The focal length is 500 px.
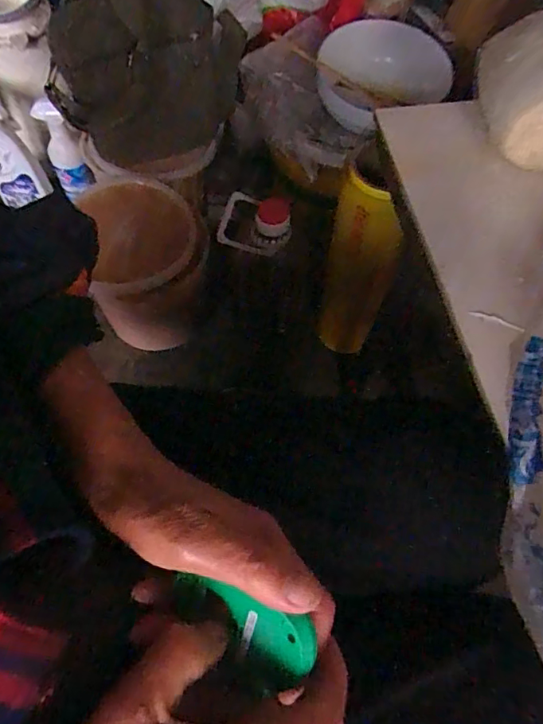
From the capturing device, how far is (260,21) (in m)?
0.784

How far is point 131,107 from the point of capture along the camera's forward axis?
2.481ft

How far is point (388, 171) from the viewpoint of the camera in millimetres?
516

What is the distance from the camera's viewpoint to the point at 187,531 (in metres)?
0.211

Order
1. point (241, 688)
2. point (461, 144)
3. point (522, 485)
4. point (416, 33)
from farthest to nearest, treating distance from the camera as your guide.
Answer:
point (416, 33) > point (461, 144) > point (522, 485) > point (241, 688)

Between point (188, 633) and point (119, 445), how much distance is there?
9.0 cm

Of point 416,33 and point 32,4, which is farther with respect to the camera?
point 32,4

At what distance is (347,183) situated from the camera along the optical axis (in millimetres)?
564

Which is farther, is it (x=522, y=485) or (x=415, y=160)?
(x=415, y=160)

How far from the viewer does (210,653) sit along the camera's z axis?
208 millimetres

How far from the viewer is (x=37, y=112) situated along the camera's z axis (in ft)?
2.686

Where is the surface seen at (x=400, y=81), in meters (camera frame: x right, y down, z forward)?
(0.189, -0.411, 0.735)

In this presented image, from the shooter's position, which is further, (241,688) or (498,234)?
(498,234)

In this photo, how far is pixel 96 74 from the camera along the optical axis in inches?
28.28

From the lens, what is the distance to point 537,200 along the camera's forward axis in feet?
1.500

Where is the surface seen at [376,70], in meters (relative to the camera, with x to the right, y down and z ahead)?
(0.152, -0.423, 0.729)

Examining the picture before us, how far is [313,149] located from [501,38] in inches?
11.24

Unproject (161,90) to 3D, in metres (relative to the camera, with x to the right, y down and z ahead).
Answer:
(-0.161, -0.396, 0.732)

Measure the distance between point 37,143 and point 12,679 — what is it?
0.937 metres

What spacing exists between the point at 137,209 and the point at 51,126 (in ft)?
0.686

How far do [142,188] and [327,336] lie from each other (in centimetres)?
37.9

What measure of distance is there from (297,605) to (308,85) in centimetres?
66.5

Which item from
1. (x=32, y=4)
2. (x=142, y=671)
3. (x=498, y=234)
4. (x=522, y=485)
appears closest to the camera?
(x=142, y=671)
